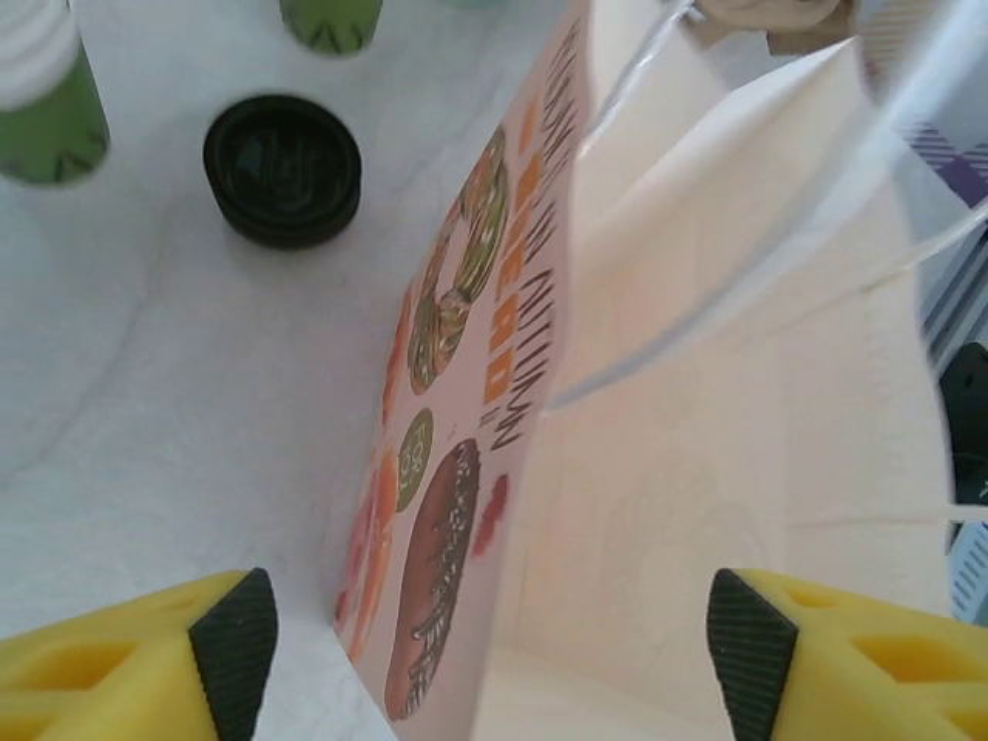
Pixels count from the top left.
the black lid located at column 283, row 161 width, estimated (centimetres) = 8.8
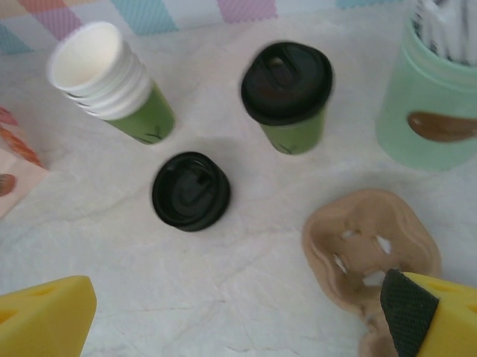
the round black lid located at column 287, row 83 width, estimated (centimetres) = 8.1
